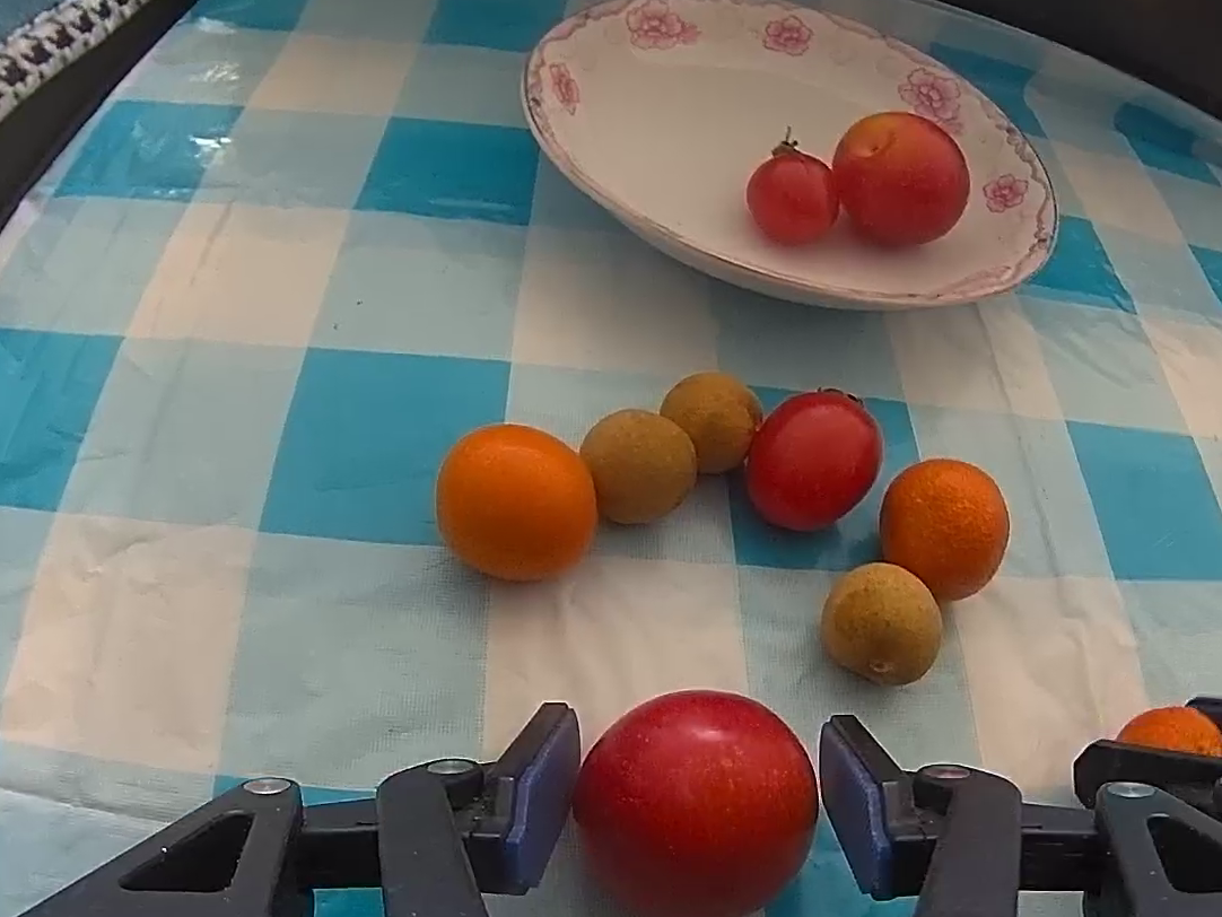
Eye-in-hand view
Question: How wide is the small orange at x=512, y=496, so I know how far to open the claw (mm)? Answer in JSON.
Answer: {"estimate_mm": 34}

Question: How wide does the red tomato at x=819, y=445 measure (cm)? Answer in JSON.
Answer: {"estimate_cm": 3.7}

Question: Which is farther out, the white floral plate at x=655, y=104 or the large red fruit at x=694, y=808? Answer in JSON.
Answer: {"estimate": "white floral plate"}

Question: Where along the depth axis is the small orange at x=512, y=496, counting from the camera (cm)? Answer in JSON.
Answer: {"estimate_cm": 16.8}

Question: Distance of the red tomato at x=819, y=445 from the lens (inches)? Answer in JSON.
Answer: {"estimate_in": 7.7}

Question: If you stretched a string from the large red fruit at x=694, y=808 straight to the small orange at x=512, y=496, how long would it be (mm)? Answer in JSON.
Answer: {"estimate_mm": 75}

